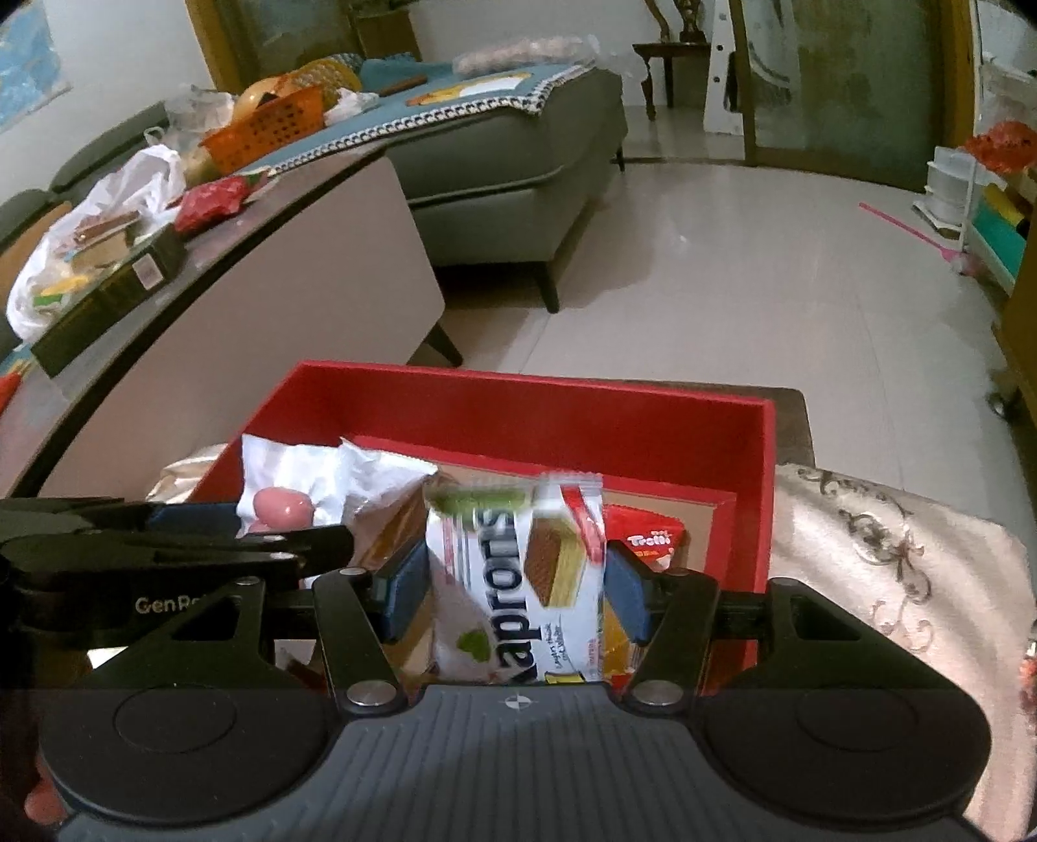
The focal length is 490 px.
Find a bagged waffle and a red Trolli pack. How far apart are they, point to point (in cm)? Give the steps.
Bagged waffle: at (516, 556), depth ≈ 12.4 cm
Red Trolli pack: at (653, 536), depth ≈ 21.0 cm
Difference across the image ≈ 6.3 cm
Depth difference = 21.0 - 12.4 = 8.6 cm
Straight-line distance = √(difference across the image² + depth difference²) = √(6.3² + 8.6²) = 10.7 cm
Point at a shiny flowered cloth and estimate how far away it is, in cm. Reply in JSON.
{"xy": [891, 545], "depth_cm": 19.5}
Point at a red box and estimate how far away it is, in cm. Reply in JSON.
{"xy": [656, 442], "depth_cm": 23.1}
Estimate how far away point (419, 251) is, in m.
0.66
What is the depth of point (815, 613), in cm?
7.1
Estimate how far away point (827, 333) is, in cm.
68.8
